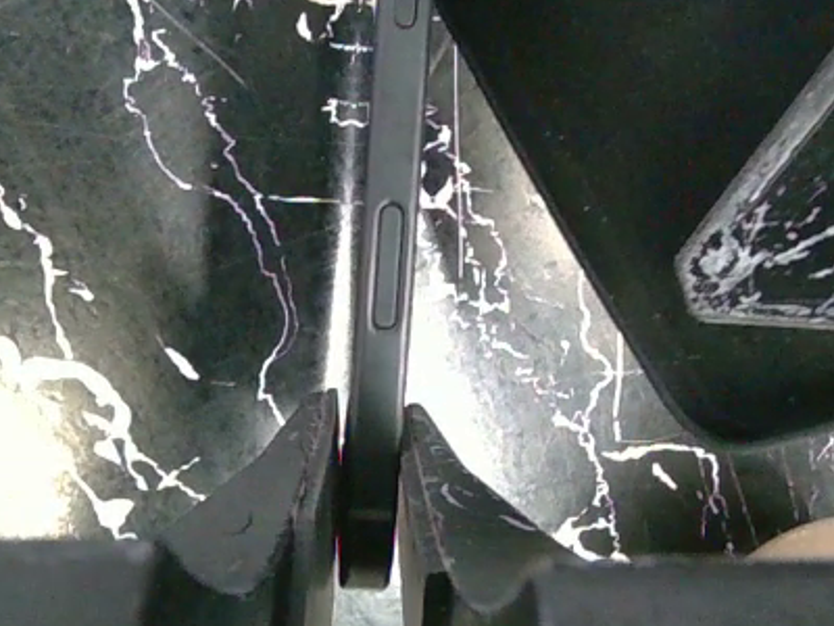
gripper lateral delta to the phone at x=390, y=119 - 0.3 cm right
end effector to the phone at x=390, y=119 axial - 1.3 cm
